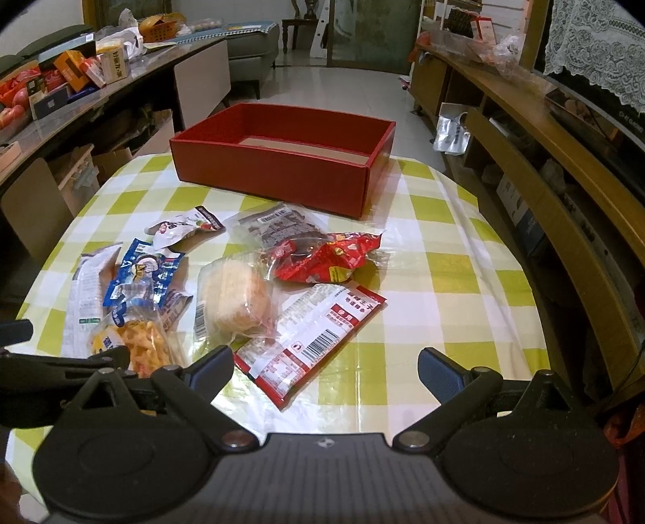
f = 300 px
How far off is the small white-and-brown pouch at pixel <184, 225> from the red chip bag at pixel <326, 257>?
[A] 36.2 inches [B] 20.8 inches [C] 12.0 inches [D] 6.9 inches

D

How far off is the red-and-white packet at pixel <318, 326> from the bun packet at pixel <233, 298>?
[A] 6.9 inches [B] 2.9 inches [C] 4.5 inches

B

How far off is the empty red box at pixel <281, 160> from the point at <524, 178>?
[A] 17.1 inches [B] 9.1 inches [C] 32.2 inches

A

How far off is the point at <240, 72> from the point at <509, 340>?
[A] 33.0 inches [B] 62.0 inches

B

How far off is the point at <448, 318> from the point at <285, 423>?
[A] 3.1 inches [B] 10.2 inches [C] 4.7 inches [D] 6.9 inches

D

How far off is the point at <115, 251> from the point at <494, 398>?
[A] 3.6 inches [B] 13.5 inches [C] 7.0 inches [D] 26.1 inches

B

